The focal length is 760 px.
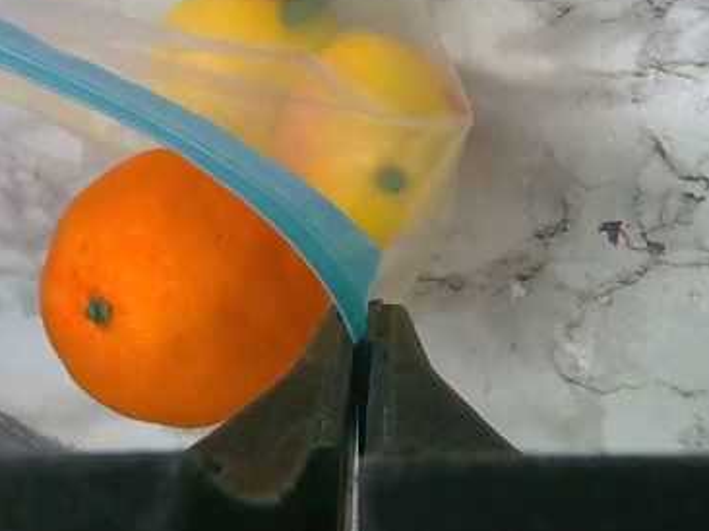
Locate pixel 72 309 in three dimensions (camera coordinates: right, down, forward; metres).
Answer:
(-0.068, 0.010, 0.188)

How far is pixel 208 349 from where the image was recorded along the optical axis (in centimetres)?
18.1

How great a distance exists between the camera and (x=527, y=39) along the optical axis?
290 millimetres

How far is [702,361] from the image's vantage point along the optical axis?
0.270 m

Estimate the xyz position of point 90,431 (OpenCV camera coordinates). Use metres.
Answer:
(-0.154, 0.097, 0.460)

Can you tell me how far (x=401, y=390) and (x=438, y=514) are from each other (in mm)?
66

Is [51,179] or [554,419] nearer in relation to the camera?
[554,419]

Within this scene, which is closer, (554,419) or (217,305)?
(217,305)

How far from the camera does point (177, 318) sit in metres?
0.179

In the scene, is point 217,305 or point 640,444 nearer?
point 217,305

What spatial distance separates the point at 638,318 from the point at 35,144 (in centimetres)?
35.7

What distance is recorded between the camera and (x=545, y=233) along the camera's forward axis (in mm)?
297

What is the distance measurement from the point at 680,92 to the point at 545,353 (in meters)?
0.113

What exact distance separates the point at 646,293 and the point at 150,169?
7.27 inches

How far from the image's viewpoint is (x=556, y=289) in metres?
0.297

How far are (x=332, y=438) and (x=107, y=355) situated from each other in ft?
0.377

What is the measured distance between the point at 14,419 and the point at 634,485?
20.74 inches

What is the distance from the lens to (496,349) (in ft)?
1.030

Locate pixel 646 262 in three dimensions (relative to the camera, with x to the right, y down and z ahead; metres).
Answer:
(0.109, -0.001, 0.277)

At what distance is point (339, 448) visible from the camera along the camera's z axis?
0.084m

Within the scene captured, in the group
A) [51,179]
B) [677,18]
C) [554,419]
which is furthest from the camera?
[51,179]

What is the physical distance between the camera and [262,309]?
18.5cm

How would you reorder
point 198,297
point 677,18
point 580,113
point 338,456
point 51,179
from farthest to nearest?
point 51,179, point 580,113, point 677,18, point 198,297, point 338,456
